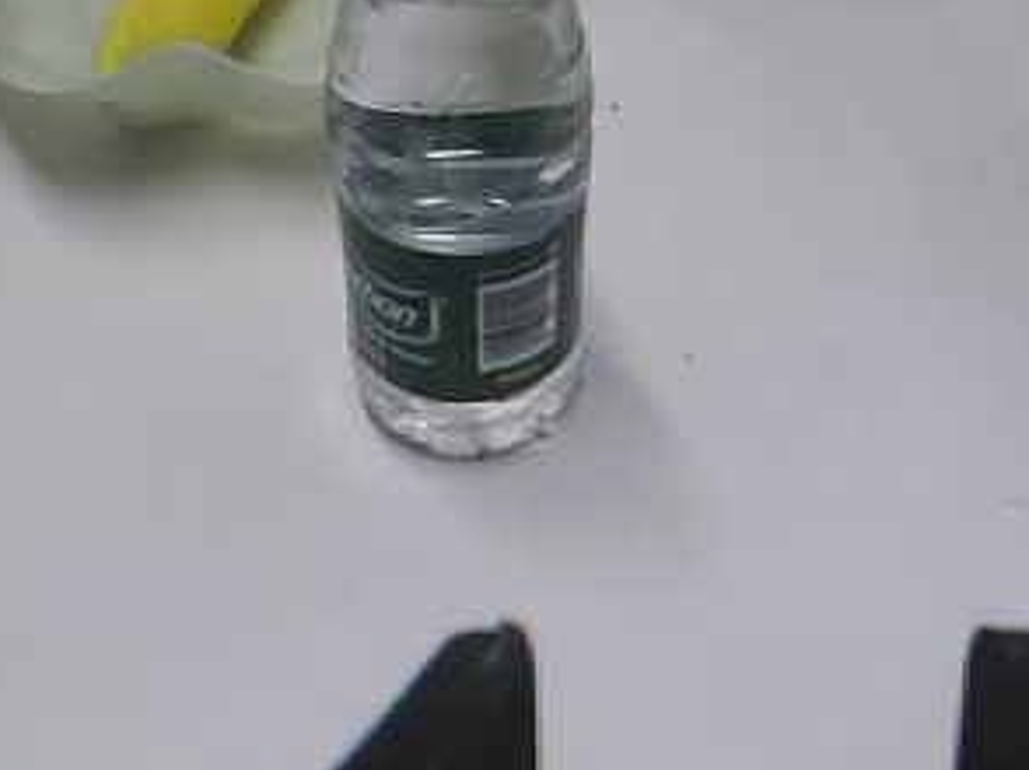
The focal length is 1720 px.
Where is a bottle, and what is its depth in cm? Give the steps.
Location: (463, 64)
Endpoints: (330, 113), (589, 113)
Size in the image = 589 - 330 = 259 px
Actual size ≈ 5.4 cm
Distance = focal length · actual size / size in the image = 1720 · 5.4 / 259 = 35.9 cm
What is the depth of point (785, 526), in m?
0.427
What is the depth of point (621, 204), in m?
0.500
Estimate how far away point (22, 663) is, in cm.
38.6
